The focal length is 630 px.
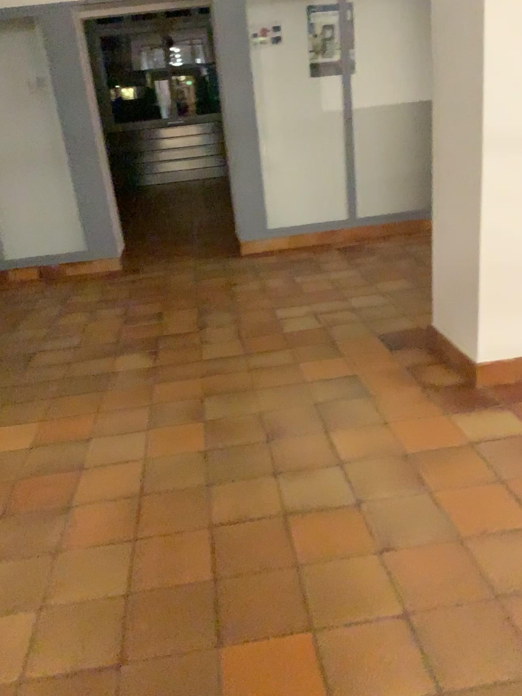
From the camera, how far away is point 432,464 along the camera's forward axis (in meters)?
2.33

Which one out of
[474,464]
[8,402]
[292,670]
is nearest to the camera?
[292,670]

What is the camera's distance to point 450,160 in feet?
9.16

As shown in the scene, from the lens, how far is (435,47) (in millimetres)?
2569

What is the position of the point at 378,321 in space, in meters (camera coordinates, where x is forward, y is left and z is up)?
(3.75, -0.70, 0.16)

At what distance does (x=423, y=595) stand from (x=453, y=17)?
2.12 meters

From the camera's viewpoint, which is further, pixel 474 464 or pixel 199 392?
pixel 199 392

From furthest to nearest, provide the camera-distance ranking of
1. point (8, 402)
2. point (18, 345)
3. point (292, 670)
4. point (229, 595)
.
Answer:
point (18, 345)
point (8, 402)
point (229, 595)
point (292, 670)

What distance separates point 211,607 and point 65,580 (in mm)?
491

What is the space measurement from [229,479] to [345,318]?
1737 mm

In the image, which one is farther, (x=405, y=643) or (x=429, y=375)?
(x=429, y=375)

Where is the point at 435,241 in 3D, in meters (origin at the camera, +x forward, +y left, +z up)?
(3.07, -0.85, 0.52)

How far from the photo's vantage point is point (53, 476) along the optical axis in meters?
2.53

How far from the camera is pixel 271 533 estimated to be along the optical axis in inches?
81.5

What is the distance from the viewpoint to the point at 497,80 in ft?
8.05

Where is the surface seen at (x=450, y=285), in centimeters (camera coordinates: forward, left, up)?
(304, -92, 30)

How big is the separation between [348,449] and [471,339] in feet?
2.76

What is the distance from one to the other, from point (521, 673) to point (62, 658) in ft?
3.78

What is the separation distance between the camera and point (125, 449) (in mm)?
2666

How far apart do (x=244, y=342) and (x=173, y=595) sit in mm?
1970

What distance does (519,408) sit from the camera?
8.54 feet

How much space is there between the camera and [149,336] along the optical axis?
3.94m

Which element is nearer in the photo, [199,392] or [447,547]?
[447,547]
